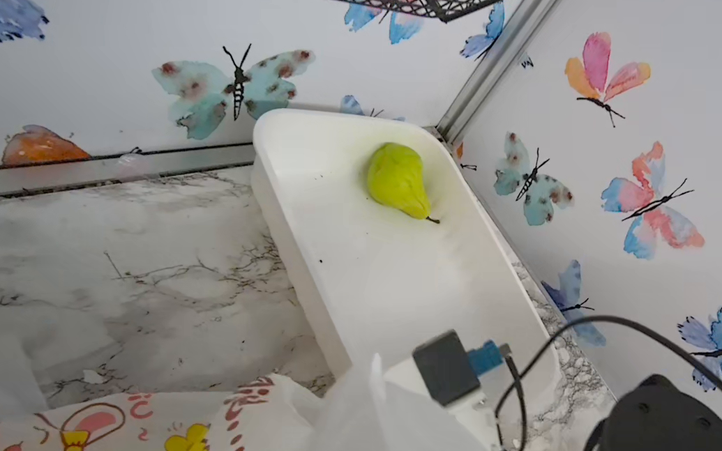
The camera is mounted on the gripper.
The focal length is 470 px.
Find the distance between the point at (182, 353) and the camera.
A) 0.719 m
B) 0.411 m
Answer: B
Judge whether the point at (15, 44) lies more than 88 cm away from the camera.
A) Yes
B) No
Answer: B
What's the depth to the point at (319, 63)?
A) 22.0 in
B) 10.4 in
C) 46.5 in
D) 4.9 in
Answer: A
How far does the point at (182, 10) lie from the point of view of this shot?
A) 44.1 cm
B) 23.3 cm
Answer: A
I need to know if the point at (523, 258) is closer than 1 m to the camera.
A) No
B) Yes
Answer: B
